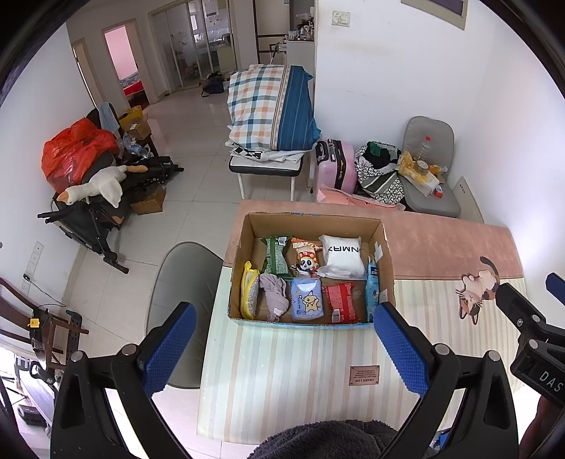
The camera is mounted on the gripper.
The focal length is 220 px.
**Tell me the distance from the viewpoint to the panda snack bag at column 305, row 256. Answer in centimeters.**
51.8 cm.

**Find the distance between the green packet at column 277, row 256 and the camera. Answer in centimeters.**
51.4 cm.

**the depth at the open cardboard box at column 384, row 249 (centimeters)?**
47.1 cm.

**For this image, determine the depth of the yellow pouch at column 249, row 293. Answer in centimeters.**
45.2 cm.

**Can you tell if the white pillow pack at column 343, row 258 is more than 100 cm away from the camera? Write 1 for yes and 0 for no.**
0

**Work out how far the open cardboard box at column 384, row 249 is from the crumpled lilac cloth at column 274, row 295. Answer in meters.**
0.275 m.

